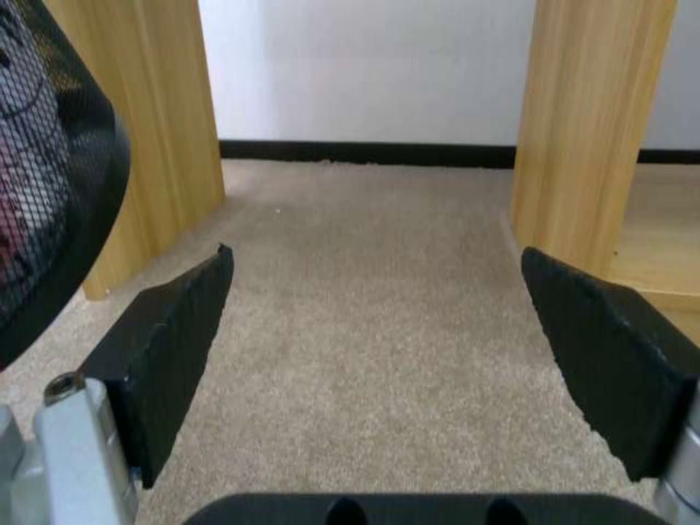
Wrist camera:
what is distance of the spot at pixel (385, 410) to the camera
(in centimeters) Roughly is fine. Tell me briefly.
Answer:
Looking through the camera, the spot at pixel (385, 410) is about 40 cm away.
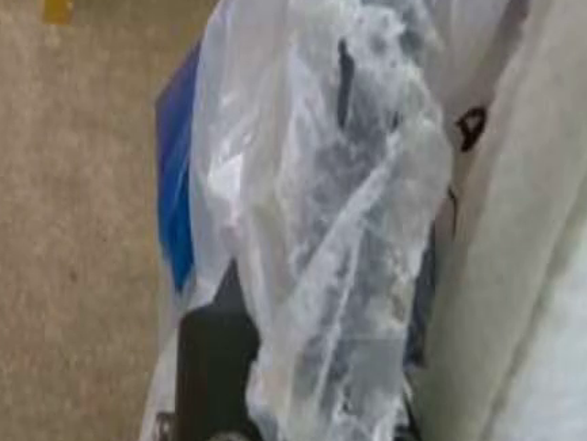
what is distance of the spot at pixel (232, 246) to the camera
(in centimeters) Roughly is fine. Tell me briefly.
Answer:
Looking through the camera, the spot at pixel (232, 246) is about 12 cm away.
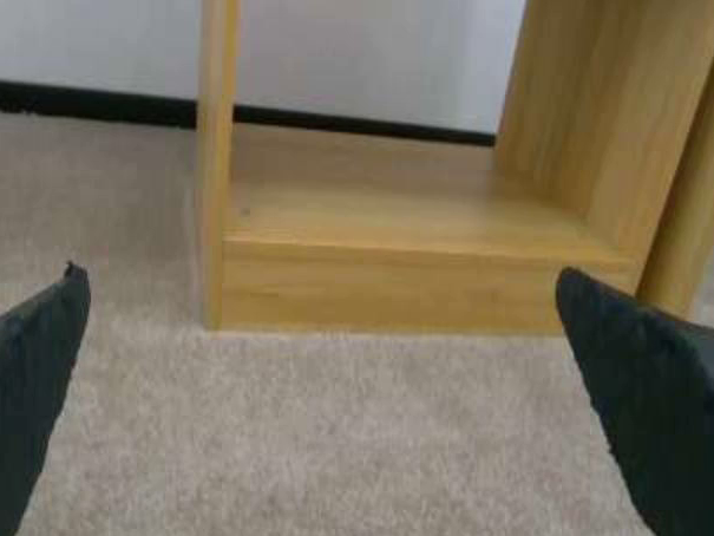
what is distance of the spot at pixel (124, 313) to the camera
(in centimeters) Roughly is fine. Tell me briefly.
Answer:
Looking through the camera, the spot at pixel (124, 313) is about 67 cm away.
